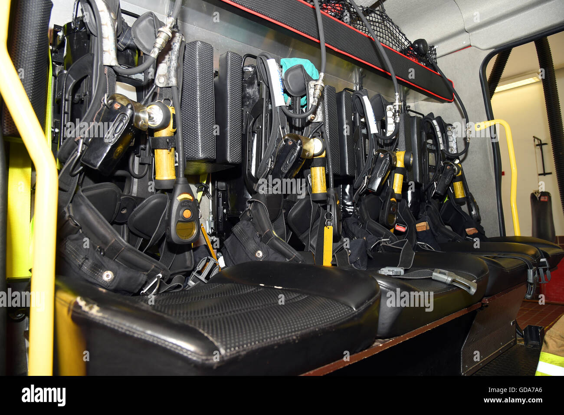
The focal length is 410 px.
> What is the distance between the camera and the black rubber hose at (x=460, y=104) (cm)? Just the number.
213.3
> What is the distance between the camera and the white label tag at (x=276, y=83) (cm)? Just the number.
118.0
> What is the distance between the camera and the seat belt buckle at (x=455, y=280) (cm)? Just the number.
91.0
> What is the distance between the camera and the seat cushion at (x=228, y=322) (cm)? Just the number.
56.8
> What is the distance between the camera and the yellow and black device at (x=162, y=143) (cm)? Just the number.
93.3
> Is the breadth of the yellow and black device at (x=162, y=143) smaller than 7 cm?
Yep.
